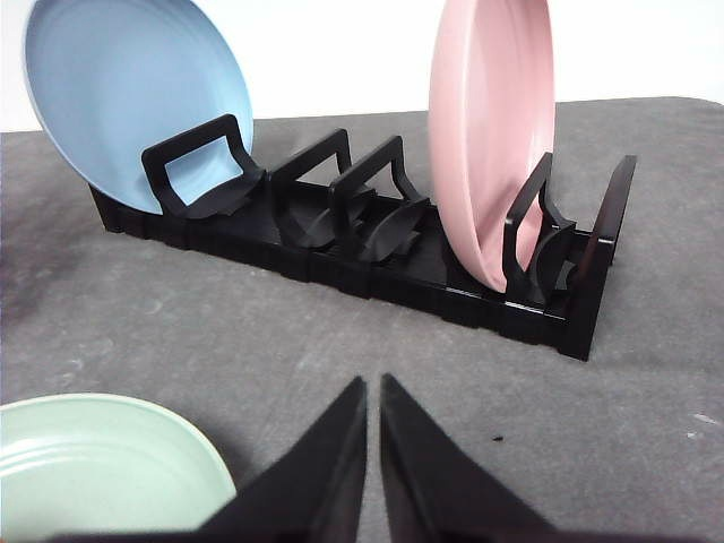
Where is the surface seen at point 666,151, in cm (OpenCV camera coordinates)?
(30.4, -12.3, 53.0)

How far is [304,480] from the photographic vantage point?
0.258 ft

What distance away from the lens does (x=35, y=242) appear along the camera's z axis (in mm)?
435

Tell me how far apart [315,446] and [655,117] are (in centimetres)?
66.7

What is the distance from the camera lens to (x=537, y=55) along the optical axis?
34.6cm

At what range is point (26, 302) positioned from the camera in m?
0.36

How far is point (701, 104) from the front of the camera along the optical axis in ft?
2.13

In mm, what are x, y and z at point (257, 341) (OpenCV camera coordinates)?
(-71, 44, 317)

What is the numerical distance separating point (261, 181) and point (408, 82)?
11.97 inches

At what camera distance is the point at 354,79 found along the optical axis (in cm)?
67.9

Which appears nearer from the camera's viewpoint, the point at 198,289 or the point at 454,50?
the point at 454,50

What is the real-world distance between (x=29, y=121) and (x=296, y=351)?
2.096 ft

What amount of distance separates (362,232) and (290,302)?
89 mm

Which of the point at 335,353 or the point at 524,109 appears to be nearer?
the point at 335,353

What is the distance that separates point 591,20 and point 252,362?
582 millimetres

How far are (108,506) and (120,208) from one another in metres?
0.27

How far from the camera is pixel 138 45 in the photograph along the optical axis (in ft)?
1.42

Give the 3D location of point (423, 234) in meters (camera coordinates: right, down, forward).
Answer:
(0.041, -0.028, 0.401)

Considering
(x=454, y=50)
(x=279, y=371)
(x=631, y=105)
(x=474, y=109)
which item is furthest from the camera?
(x=631, y=105)

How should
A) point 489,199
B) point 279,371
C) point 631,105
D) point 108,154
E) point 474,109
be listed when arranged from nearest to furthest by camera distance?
point 279,371, point 474,109, point 489,199, point 108,154, point 631,105

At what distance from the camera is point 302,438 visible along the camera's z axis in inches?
3.67

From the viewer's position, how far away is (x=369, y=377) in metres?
0.29

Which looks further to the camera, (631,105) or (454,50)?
(631,105)
